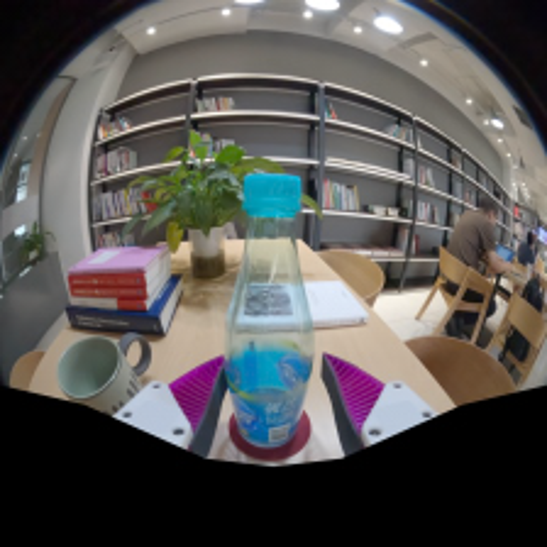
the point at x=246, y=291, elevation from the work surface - 17.2 cm
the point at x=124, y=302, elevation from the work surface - 6.2 cm
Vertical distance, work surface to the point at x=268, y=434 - 4.4 cm
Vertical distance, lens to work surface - 22.3 cm
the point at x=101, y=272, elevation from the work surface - 11.4 cm
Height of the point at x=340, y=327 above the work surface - 0.0 cm
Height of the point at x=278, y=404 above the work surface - 9.5 cm
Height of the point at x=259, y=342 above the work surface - 14.6 cm
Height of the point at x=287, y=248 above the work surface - 19.5 cm
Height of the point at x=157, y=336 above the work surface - 0.0 cm
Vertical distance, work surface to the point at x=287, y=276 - 18.1 cm
